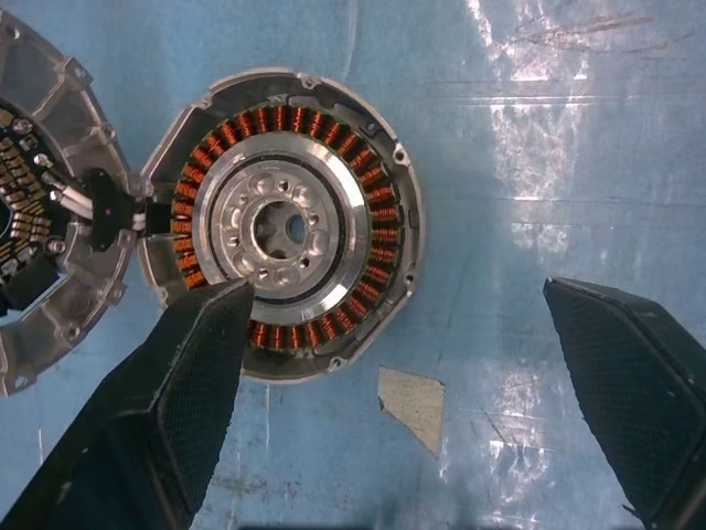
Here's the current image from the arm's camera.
how far away is the motor housing near column 281, row 226 from the camera in this shot
Measure in cm. Tell me briefly. The camera is 14.5 centimeters from the motor housing near column 281, row 226.
how far away is the lid near column 39, row 221 from the camera in this shot
Measure in cm. Tell me briefly. The camera is 11.5 centimeters from the lid near column 39, row 221.
how far away is the spot at pixel column 52, row 398 from the camera in this shot
Measure in cm. Tell me briefly. The camera is 20.3 centimeters from the spot at pixel column 52, row 398.
